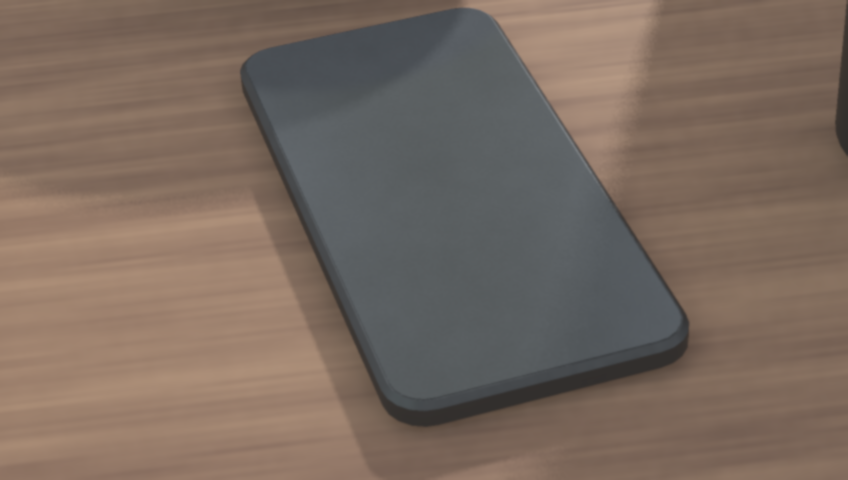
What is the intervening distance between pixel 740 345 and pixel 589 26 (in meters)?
0.140

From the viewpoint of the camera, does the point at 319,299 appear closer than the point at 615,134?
Yes

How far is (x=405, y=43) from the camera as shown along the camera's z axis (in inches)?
22.75

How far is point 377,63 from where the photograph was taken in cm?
57.1

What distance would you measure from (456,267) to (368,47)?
0.099 meters

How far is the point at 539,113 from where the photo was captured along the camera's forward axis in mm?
549

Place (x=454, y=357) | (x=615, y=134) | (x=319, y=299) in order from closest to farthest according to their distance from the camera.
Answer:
1. (x=454, y=357)
2. (x=319, y=299)
3. (x=615, y=134)

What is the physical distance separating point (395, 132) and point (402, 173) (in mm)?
18

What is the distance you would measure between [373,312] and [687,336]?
2.89 inches

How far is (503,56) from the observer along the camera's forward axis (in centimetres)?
57.1

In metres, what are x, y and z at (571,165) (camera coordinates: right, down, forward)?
(0.037, -0.019, 0.531)

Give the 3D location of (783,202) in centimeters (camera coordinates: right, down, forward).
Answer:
(9.1, -0.9, 52.9)

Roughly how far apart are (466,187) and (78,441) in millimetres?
119

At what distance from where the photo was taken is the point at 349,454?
0.466 m

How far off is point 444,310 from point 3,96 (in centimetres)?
16.3

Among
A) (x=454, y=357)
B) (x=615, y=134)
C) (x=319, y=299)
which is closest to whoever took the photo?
(x=454, y=357)

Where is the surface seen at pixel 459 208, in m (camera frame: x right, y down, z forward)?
(0.009, -0.008, 0.520)

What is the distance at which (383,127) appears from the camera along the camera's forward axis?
548mm

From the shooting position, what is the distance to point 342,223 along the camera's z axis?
517 millimetres

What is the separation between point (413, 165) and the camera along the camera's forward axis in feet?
1.753

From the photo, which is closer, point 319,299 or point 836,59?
point 319,299

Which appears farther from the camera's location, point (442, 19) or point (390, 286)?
point (442, 19)

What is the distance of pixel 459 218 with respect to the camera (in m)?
0.516
